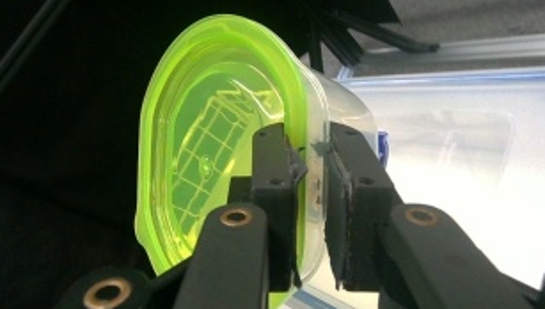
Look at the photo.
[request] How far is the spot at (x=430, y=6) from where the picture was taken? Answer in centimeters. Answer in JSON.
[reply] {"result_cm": 145.8}
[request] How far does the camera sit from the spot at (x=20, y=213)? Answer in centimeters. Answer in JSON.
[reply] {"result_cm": 107.1}
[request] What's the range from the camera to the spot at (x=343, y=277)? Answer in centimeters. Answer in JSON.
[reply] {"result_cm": 8.7}
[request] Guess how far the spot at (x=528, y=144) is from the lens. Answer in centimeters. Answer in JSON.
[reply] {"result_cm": 14.4}
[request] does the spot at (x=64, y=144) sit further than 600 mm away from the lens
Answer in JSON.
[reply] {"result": true}
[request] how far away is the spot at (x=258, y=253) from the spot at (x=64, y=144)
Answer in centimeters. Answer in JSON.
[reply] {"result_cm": 119.3}
